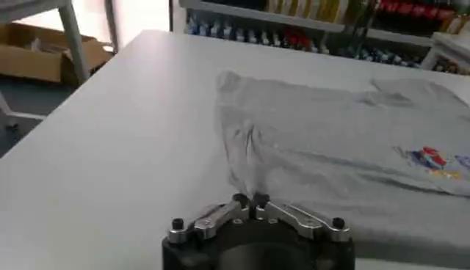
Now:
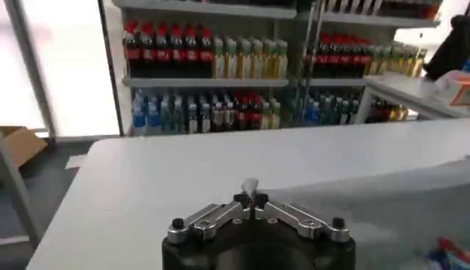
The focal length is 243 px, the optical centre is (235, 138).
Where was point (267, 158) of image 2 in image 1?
[286, 68]
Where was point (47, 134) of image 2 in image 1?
[112, 49]
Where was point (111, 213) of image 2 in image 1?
[145, 70]
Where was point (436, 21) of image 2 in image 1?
out of view
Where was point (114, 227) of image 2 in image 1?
[146, 78]
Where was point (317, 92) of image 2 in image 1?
[374, 47]
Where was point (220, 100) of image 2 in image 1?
[269, 37]
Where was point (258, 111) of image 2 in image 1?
hidden
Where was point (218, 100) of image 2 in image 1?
[266, 37]
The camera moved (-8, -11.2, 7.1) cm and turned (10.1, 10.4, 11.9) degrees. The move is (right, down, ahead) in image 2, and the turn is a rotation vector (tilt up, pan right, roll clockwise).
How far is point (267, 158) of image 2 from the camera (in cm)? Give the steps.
Match in image 1: (286, 68)
Lens distortion: small
Corrected for the turn = (286, 68) rotated by (-10.1, -10.4, -11.9) degrees = (230, 109)
Shift in y = 109 - 158 = -49 px
Pixels from centre = 109 - 138 = -29 px
Depth = (focal length · move down - pixels from centre · move ahead) / shift = (243 · (-11.2) - (-29) · 7.1) / (-49) = (-2721.6 - (-205.9)) / (-49) = -2515.7 / (-49) = 51.3 cm
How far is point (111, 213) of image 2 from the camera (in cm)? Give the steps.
Match in image 1: (145, 70)
Lens distortion: small
Corrected for the turn = (145, 70) rotated by (-10.1, -10.4, -11.9) degrees = (85, 136)
Shift in y = 136 - 213 = -77 px
Pixels from centre = 136 - 138 = -2 px
Depth = (focal length · move down - pixels from centre · move ahead) / shift = (243 · (-11.2) - (-2) · 7.1) / (-77) = (-2721.6 - (-14.2)) / (-77) = -2707.4 / (-77) = 35.2 cm
